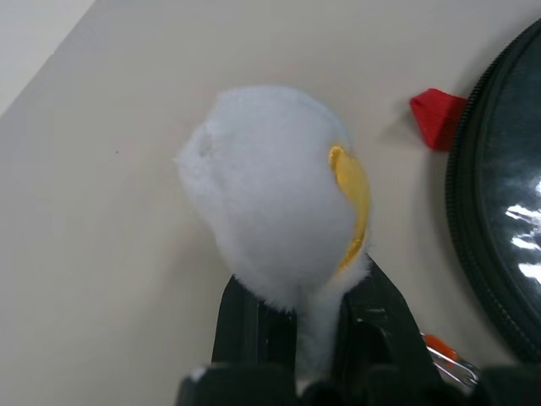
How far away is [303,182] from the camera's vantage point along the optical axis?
0.204 feet

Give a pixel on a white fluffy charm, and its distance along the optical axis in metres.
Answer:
(275, 208), 0.061 metres

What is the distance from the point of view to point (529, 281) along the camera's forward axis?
0.334ft

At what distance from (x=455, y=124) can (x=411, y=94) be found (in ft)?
0.083

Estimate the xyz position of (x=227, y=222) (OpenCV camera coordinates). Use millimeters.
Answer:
(-8, 3, 63)

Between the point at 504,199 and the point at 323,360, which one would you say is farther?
the point at 504,199

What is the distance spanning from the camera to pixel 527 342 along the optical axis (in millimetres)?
98

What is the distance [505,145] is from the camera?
12.1 centimetres

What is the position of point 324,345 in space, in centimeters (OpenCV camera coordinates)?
(1.1, 2.9, 6.8)

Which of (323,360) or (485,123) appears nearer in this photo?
(323,360)

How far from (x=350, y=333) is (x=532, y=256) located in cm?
8.0

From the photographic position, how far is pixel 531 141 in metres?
0.119

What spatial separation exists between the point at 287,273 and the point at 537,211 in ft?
0.320

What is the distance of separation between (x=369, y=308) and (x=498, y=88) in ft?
0.386

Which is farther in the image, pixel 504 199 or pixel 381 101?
pixel 381 101

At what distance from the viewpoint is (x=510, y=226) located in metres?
0.109

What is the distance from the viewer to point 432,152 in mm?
138

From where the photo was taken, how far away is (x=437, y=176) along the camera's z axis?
13.5cm
